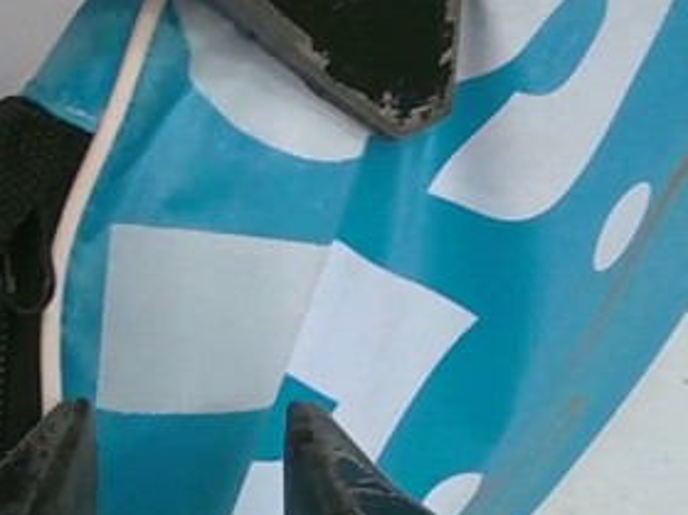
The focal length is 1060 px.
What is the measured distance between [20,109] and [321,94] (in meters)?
0.047

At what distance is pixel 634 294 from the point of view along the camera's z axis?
0.260 metres

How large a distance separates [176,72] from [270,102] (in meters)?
0.017

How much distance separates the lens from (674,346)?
331mm

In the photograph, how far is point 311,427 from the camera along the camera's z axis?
0.430 ft

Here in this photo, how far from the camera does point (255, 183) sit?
0.532ft

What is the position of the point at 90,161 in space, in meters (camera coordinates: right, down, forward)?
(-0.036, -0.013, 0.144)

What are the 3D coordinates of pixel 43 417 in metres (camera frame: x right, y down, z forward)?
(-0.043, 0.023, 0.145)

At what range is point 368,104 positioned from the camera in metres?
0.166

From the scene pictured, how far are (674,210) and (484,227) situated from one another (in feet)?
0.214

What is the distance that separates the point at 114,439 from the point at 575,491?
206mm

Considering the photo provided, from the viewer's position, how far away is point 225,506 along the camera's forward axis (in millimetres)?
179

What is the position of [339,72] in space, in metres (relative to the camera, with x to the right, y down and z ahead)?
(-0.001, -0.027, 0.158)

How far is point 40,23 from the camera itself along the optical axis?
1.335 feet

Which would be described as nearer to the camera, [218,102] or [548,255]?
[218,102]

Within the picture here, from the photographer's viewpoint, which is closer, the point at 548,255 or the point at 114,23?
the point at 114,23

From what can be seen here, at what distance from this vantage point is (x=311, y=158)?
168 mm

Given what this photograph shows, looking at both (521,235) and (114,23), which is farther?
(521,235)

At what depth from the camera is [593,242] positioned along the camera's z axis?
8.88 inches

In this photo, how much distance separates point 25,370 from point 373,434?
8.8 centimetres

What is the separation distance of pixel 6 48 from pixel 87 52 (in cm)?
28.7
